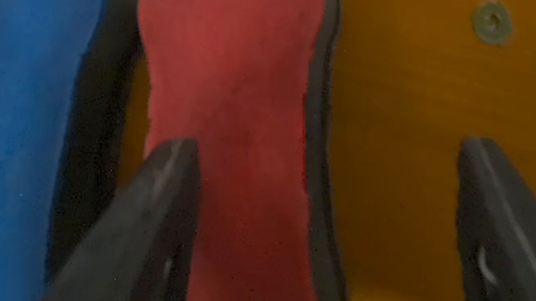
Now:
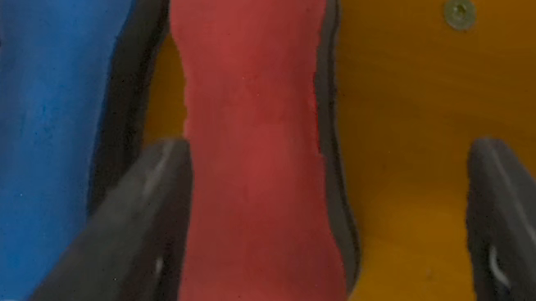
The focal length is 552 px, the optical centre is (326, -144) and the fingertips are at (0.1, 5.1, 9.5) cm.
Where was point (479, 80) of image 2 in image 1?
[515, 104]
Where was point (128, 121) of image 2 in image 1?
[100, 149]
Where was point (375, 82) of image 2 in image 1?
[385, 102]
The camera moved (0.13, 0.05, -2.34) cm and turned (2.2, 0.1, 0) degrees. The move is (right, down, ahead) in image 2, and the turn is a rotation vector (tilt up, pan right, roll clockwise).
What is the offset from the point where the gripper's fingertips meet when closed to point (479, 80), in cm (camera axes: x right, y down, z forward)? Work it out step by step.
Match in image 1: (515, 104)
Lens distortion: small
With the camera's turn undone = (515, 104) rotated by (-2.2, -0.1, 0) degrees = (517, 130)
Disparity in y = 130 - 80 = 50 px
Pixels from centre = 130 - (-144) = 274 px
Depth = (focal length * move down - pixels from centre * move ahead) / disparity = (552 * 0.05 - 274 * (-2.34)) / 50 = (27.6 - (-641.16)) / 50 = 668.76 / 50 = 13.4 cm
Right of the camera: about 3.7 cm
Down from the camera: about 5.1 cm
Offset = (right, down, depth) - fingertips = (3.7, 5.1, 13.4) - (0.1, 5.1, 9.5) = (3.6, 0.0, 3.9) cm
If I closed now, would that point be between the fingertips? no
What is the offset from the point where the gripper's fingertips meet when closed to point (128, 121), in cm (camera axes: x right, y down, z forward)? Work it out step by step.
Match in image 1: (100, 149)
Lens distortion: small
With the camera's turn undone = (100, 149) rotated by (-2.2, -0.1, 0) degrees = (94, 177)
Disparity in y = 177 - 121 = 56 px
Pixels from centre = 177 - (-144) = 321 px
Depth = (focal length * move down - pixels from centre * move ahead) / disparity = (552 * 0.05 - 321 * (-2.34)) / 56 = (27.6 - (-751.14)) / 56 = 778.74 / 56 = 13.9 cm
Right of the camera: about -5.0 cm
Down from the camera: about 6.2 cm
Offset = (right, down, depth) - fingertips = (-5.0, 6.2, 13.9) - (0.1, 5.1, 9.5) = (-5.1, 1.1, 4.4) cm
If I closed now, would that point be between the fingertips? no
